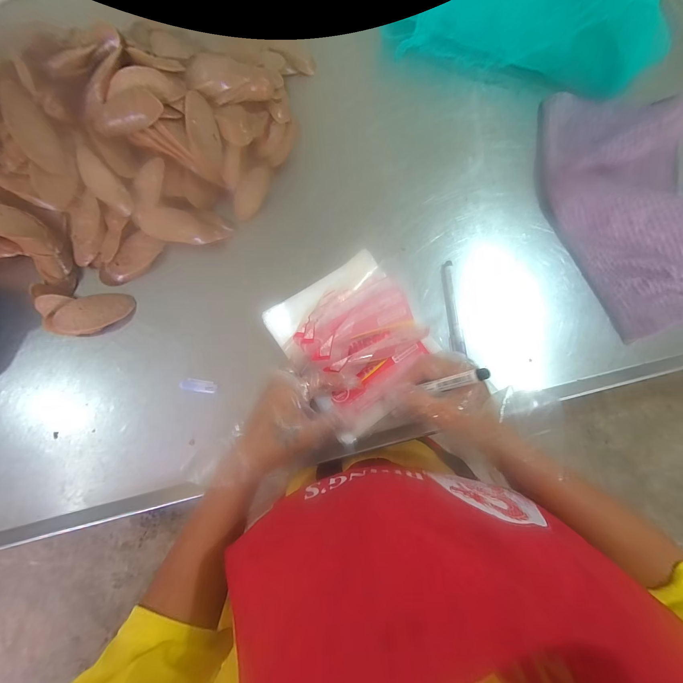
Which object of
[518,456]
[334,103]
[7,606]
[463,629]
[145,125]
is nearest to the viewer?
[463,629]

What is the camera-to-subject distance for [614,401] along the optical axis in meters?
1.257

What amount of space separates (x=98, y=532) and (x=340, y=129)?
4.928 feet

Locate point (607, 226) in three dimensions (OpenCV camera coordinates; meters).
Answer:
(0.356, -0.154, 0.410)

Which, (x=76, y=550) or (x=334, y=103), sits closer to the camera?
(x=334, y=103)

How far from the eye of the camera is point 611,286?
1.323 feet

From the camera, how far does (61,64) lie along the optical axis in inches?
14.30

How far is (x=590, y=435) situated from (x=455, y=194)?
4.221 feet

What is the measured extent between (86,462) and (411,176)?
56.7 centimetres

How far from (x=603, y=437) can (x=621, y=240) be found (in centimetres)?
118.2

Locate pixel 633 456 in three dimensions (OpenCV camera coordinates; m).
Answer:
(1.186, 0.468, 1.245)

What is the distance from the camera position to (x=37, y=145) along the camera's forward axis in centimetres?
36.5

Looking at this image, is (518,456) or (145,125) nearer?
(518,456)

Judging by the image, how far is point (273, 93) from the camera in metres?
0.416

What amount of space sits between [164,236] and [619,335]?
611 millimetres

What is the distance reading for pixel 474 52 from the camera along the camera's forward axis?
46.5cm

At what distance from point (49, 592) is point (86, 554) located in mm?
147

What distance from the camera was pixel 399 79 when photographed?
475 millimetres

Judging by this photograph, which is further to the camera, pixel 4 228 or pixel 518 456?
pixel 4 228

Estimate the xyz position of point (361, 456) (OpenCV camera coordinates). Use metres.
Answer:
(0.024, 0.135, 0.361)

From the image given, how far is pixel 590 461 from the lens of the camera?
3.966 feet

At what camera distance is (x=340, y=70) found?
1.591 feet

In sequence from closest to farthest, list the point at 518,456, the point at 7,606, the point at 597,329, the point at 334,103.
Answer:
the point at 518,456, the point at 597,329, the point at 334,103, the point at 7,606
